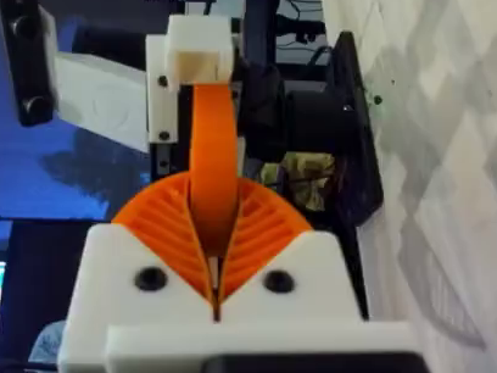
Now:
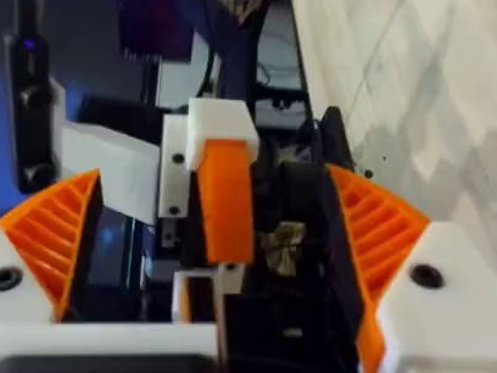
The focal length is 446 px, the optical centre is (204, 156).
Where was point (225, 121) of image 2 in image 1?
[200, 34]
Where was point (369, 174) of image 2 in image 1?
[379, 100]
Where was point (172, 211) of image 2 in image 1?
[162, 136]
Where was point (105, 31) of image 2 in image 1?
out of view
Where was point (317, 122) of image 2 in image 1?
[330, 49]
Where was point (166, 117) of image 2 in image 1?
[147, 38]
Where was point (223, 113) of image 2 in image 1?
[198, 27]
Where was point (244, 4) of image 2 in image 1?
out of view
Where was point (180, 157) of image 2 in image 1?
[164, 79]
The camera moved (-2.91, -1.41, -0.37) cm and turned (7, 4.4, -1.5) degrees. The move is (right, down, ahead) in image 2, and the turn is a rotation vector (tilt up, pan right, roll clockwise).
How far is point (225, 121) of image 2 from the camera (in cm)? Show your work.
Same point in image 1: (200, 34)
Lens distortion: small
With the camera's turn undone = (200, 34) rotated by (-7, -4.4, 1.5) degrees = (169, 90)
Disparity in x = 169 − 225 = -56 px
Pixels from centre = 169 − 204 = -35 px
Depth = (focal length × move right − pixels from centre × move ahead) / disparity = (446 × (-2.91) − (-35) × (-0.37)) / (-56) = (-1297.86 − 12.95) / (-56) = -1310.81 / (-56) = 23.4 cm
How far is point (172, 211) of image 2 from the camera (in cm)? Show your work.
Same point in image 1: (162, 136)
Lens distortion: small
With the camera's turn undone = (162, 136) rotated by (-7, -4.4, 1.5) degrees = (127, 189)
Disparity in x = 127 − 172 = -45 px
Pixels from centre = 127 − 204 = -77 px
Depth = (focal length × move right − pixels from centre × move ahead) / disparity = (446 × (-2.91) − (-77) × (-0.37)) / (-45) = (-1297.86 − 28.49) / (-45) = -1326.35 / (-45) = 29.5 cm
